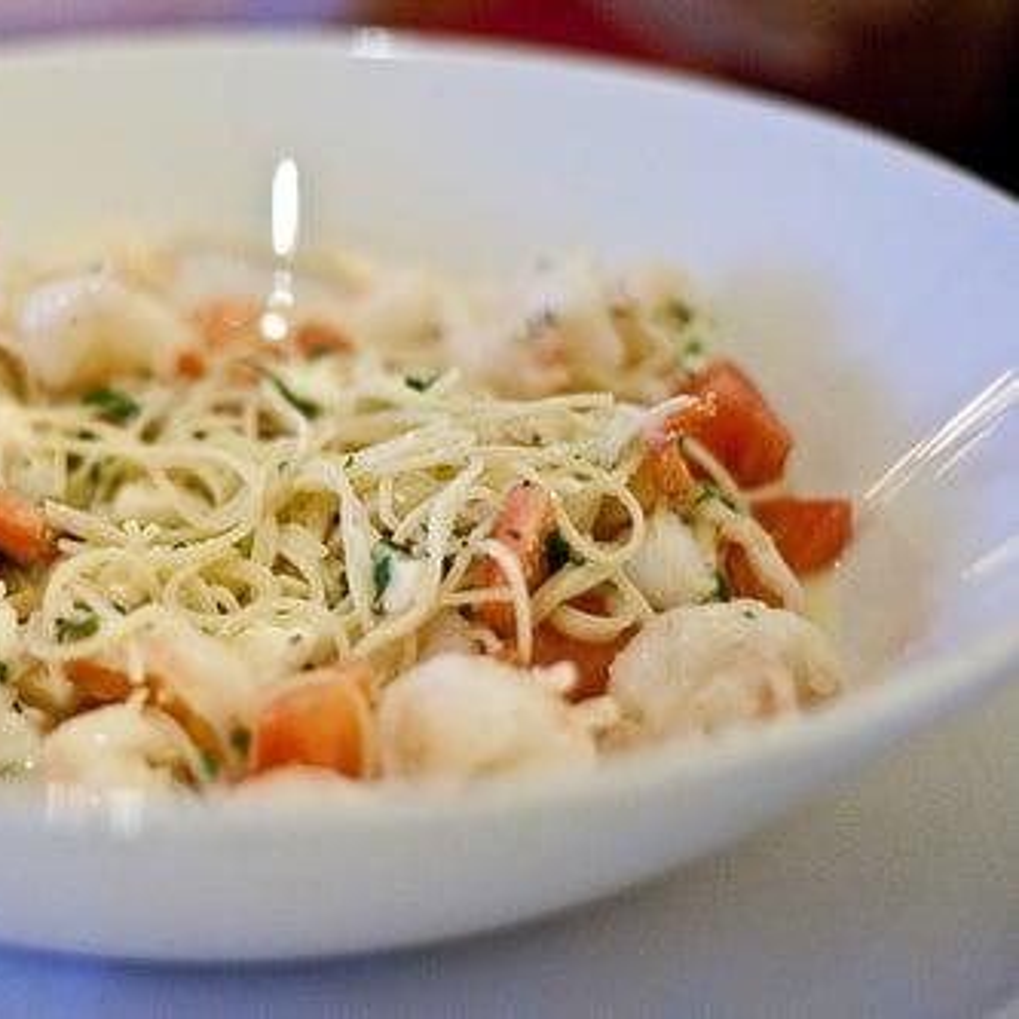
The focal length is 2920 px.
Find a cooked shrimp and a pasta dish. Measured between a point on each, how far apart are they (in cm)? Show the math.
Cooked shrimp: pixel (720, 671), depth: about 40.4 cm
Pasta dish: pixel (237, 530), depth: about 45.0 cm
Offset across the image: about 7.0 cm
Depth offset = 45.0 - 40.4 = 4.6 cm
Straight-line distance = sqrt(offset across the image^2 + depth offset^2) = sqrt(7.0^2 + 4.6^2) = 8.4 cm
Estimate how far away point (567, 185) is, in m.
0.557
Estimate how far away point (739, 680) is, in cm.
40.0
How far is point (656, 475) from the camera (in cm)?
44.3
